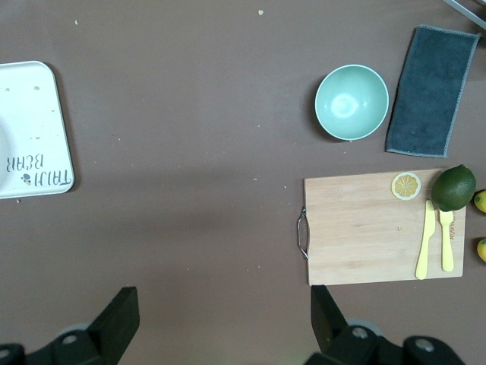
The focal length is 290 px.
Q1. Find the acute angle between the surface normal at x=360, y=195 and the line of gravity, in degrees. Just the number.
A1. 0

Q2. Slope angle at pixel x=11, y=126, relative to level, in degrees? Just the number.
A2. 1

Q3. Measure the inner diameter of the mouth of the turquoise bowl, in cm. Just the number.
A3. 12

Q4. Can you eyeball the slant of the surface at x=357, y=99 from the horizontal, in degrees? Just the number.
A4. 16

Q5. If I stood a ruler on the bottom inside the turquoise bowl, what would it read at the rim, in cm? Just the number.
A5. 4

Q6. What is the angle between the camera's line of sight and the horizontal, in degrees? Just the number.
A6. 80

